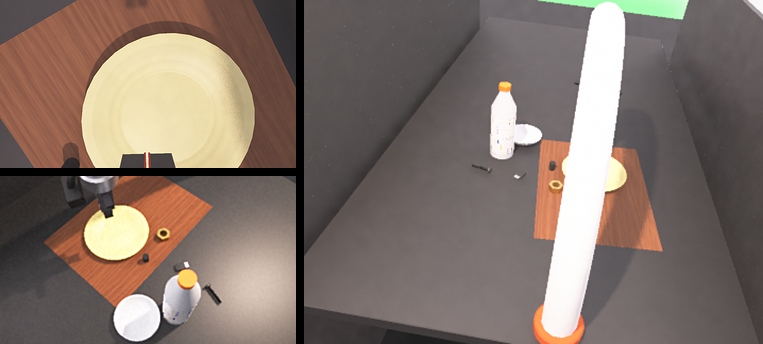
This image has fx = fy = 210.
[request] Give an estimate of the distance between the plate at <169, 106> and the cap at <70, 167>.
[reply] Around 0.116 meters, point to point.
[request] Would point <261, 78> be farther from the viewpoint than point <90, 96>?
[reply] yes
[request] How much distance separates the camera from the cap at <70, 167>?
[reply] Roughly 0.208 meters from the viewpoint.
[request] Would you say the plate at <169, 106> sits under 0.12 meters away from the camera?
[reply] no
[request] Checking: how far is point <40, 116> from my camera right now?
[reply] The camera is 0.220 meters from point <40, 116>.
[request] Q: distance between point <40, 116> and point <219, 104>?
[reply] Close to 0.189 meters.
